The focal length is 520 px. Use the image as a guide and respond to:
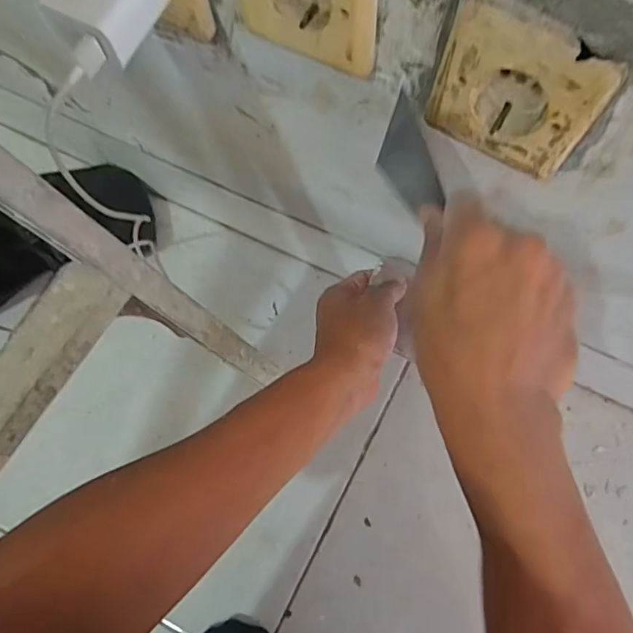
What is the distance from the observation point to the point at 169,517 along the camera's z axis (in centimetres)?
26.6

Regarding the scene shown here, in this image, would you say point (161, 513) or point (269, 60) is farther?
point (269, 60)

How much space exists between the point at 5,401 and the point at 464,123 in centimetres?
29.2

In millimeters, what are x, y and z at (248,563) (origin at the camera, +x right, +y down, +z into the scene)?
(-66, 245, 485)

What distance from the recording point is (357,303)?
397 millimetres

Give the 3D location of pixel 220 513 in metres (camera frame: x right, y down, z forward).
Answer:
(-0.055, 0.116, 0.291)

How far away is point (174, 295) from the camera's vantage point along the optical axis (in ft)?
1.099

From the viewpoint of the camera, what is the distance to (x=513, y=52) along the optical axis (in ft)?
0.807

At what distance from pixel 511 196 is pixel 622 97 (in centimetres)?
9.9

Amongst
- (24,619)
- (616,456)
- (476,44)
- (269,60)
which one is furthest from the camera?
(616,456)

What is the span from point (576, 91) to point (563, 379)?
0.442ft

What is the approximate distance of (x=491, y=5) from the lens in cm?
23.8

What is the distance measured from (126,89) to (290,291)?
0.240 meters

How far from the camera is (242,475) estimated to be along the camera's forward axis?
0.301 metres

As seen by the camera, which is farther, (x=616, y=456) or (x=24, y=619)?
(x=616, y=456)

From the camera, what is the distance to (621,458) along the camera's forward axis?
49.9 cm

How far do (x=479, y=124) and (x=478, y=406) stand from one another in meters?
0.155

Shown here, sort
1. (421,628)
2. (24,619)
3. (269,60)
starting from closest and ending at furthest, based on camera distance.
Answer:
(24,619)
(269,60)
(421,628)

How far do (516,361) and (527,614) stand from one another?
0.116 meters

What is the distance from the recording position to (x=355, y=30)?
0.281m

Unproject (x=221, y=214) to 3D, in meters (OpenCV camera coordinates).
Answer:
(-0.105, -0.109, 0.601)

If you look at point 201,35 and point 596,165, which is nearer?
point 596,165

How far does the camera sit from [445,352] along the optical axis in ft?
0.819
